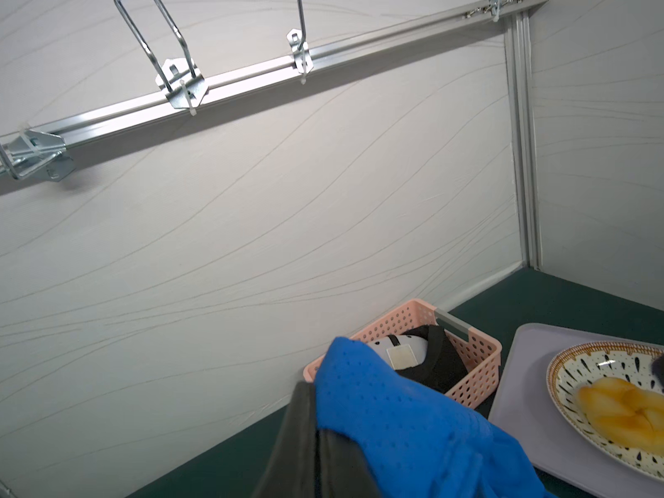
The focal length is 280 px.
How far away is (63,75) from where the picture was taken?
0.34 metres

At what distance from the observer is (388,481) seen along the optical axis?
0.228 feet

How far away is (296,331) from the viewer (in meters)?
0.58

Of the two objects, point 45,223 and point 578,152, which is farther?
point 578,152

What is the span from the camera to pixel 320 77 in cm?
47.3

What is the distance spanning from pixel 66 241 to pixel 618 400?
2.526 ft

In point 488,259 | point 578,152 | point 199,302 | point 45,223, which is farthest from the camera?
point 488,259

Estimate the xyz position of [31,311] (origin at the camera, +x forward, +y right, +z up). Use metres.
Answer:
(0.375, -0.426, -0.082)

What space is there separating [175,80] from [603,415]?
0.68 m

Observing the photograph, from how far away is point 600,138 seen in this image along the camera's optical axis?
563 mm

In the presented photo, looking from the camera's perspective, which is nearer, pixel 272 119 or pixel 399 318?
pixel 272 119

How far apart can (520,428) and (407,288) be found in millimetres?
304

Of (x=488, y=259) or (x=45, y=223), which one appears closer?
(x=45, y=223)

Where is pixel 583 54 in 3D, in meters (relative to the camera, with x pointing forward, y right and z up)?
(0.534, 0.467, 0.339)

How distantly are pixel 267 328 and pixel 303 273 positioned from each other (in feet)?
0.41

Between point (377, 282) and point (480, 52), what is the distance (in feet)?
1.67

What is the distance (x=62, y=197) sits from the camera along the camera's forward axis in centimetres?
36.2

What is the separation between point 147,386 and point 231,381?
0.468 ft

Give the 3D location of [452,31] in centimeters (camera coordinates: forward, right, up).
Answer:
(51.6, 22.1, 37.6)

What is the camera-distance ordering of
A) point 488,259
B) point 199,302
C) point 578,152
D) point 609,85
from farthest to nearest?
point 488,259 → point 578,152 → point 609,85 → point 199,302

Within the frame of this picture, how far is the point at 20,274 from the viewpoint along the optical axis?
1.182ft

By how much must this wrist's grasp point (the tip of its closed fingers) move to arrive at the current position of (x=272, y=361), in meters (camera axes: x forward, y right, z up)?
(0.471, -0.119, -0.166)

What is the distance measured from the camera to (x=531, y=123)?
65.9 centimetres

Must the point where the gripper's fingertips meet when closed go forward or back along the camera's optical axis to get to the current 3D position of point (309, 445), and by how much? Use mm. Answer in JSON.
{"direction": "back", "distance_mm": 29}

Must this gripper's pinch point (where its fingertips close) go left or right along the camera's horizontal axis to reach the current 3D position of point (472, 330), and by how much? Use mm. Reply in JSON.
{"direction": "right", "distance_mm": 249}

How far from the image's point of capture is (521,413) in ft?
1.45

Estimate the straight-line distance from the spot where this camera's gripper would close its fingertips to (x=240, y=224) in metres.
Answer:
0.42
